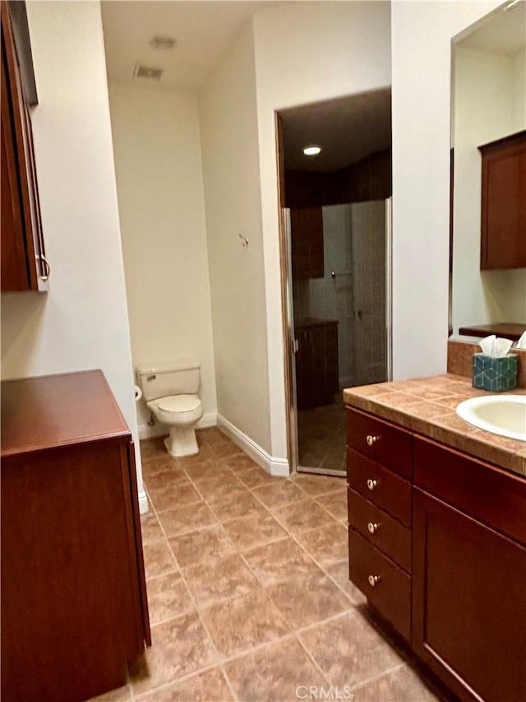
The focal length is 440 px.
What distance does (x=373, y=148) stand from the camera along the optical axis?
375cm

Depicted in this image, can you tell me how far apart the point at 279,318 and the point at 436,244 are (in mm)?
1179

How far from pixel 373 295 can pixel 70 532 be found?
2.45 metres

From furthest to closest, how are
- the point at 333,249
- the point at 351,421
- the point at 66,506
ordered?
the point at 333,249 → the point at 351,421 → the point at 66,506

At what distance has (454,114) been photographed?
1745mm

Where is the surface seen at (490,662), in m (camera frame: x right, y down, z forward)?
(0.58, 0.80, 1.12)

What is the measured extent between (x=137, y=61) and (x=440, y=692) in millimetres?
3671

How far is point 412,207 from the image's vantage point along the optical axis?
1942 mm

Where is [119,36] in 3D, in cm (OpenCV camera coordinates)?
(-87, -190, 266)

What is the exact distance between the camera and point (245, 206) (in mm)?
2943

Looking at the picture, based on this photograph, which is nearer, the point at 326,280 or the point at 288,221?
the point at 288,221

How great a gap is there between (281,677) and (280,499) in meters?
1.21

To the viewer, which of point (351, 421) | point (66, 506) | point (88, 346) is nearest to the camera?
point (66, 506)

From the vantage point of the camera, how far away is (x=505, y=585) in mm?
1061

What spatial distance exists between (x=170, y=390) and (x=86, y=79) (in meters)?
2.17

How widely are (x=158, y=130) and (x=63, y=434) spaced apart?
2906mm

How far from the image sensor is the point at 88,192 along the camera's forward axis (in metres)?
2.25

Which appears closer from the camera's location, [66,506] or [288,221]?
[66,506]

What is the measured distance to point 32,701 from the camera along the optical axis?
4.32 feet

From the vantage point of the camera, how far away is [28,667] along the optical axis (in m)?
1.29

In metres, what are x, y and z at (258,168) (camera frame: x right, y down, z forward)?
(-0.03, -1.13, 2.71)

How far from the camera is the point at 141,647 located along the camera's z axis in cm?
142

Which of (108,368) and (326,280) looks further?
(326,280)
